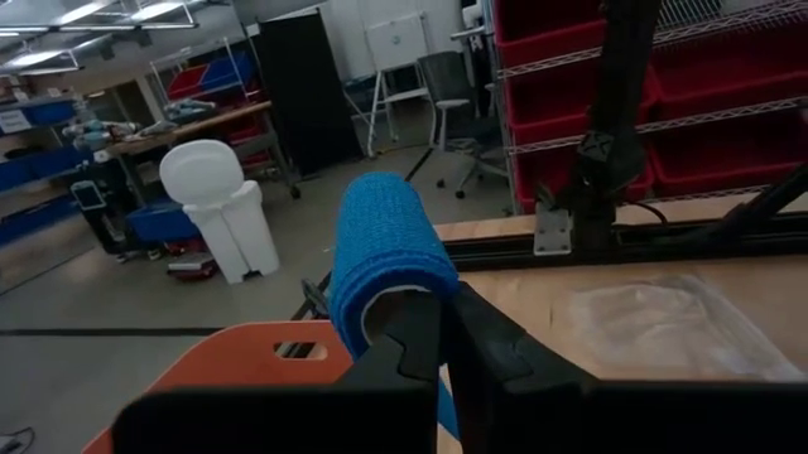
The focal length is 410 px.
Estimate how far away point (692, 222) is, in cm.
54.6
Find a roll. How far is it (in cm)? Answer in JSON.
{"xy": [392, 259], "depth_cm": 9.7}
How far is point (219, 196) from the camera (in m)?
2.290
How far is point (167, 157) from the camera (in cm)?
215.5
